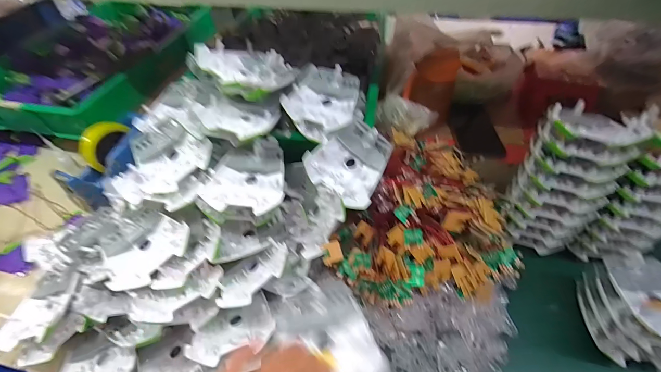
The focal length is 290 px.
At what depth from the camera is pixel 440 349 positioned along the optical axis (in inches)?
15.38

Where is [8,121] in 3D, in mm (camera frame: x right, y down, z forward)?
(-712, -143, 647)

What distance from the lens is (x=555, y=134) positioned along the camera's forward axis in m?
0.394

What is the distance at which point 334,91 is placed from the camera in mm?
448

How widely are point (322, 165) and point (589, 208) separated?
372 millimetres

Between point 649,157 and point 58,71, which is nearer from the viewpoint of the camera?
point 649,157

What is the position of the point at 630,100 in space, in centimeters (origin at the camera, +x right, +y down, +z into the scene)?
(54.5, -15.6, 53.3)

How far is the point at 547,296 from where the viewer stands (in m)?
0.440

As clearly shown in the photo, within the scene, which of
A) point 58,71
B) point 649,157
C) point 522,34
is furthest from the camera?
point 522,34

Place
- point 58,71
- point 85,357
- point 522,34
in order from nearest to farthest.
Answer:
point 85,357
point 58,71
point 522,34

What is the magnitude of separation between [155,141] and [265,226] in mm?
203

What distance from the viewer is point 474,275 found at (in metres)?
0.389

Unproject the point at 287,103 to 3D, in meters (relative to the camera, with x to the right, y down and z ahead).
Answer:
(-0.062, -0.118, 0.418)

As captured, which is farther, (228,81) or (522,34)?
(522,34)

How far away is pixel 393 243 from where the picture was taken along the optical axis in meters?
0.405

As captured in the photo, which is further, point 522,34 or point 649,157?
point 522,34

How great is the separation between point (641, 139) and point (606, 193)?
2.98 inches

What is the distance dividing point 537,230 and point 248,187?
0.449 m

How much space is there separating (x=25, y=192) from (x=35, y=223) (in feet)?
0.309

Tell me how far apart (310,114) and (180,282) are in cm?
27.8

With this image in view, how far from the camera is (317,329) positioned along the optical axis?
0.961ft

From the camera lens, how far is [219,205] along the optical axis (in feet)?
1.180

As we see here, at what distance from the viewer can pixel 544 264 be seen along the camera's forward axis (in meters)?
0.477
